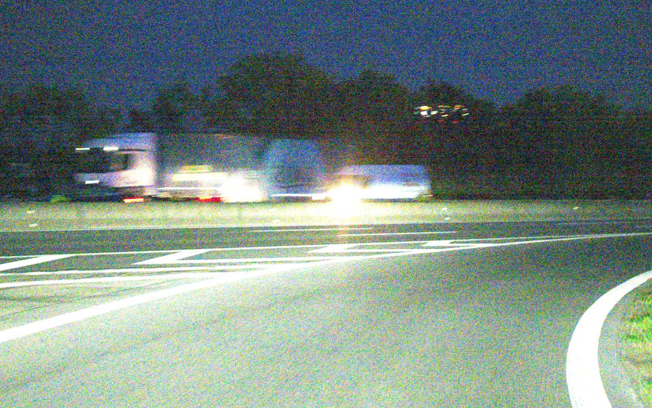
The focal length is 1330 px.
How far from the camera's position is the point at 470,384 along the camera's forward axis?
10.7 metres

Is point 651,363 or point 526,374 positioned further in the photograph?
point 651,363

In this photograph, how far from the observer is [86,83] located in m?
74.4

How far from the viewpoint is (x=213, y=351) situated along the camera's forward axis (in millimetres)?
11909

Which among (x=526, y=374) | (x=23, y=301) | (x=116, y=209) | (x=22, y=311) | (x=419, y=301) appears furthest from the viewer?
(x=116, y=209)

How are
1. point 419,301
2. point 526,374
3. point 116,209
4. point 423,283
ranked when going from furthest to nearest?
point 116,209, point 423,283, point 419,301, point 526,374

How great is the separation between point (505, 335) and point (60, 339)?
4.82 metres

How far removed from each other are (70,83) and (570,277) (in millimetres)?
55050

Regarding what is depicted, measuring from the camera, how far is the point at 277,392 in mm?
9717

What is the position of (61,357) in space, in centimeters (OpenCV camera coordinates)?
(-218, 126, 1104)

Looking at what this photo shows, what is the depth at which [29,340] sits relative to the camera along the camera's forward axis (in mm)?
12000

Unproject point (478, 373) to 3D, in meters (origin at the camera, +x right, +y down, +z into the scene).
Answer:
(1.29, 1.43, 11.26)

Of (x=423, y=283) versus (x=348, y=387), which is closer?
(x=348, y=387)

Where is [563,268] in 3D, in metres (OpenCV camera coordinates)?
(4.54, 1.23, 25.46)

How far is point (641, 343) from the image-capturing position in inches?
557

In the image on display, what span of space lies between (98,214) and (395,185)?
25.9 metres

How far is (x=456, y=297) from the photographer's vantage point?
18531 millimetres

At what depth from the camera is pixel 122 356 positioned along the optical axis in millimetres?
11280

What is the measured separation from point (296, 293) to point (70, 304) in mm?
3605

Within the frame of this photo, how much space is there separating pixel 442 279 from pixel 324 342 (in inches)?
348

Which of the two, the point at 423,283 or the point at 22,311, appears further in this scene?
the point at 423,283

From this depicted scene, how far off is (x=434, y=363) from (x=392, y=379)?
3.63 feet

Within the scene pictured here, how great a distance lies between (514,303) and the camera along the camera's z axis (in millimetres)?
18000
